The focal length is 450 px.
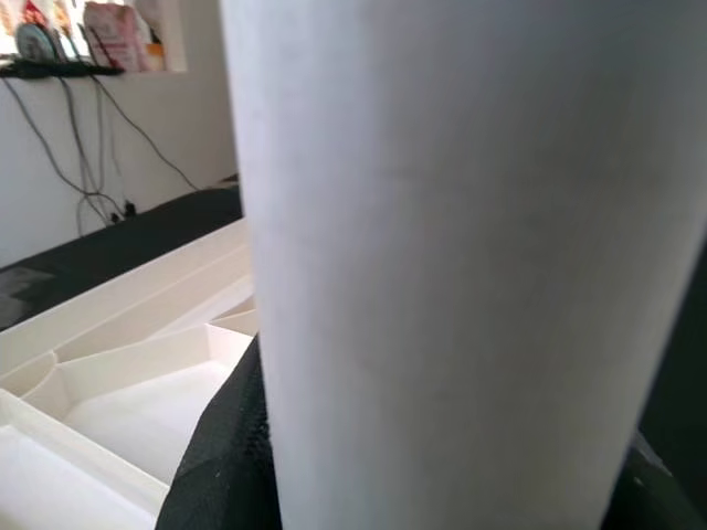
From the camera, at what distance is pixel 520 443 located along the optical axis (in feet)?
0.181

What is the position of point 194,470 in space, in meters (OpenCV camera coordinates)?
(-0.022, 0.028, 0.060)

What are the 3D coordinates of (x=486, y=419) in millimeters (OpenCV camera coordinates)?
(16, 19, 53)

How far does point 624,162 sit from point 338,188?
0.028 meters

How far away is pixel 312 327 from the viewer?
5.4cm

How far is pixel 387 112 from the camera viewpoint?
0.141 feet

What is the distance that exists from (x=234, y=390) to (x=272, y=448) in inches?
0.44

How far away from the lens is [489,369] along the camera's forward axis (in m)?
0.051

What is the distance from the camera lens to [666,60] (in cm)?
4.1

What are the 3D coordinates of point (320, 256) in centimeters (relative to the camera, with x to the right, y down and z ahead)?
(-0.4, -0.1, 5.1)

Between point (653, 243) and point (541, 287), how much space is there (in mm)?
14

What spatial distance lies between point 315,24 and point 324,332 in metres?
0.033

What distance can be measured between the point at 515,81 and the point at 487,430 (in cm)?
3.9

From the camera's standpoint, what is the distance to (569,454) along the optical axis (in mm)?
58

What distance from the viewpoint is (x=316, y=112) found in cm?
4.7

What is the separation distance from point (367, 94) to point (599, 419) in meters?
0.049

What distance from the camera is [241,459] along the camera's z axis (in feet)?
0.201

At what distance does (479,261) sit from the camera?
0.046m
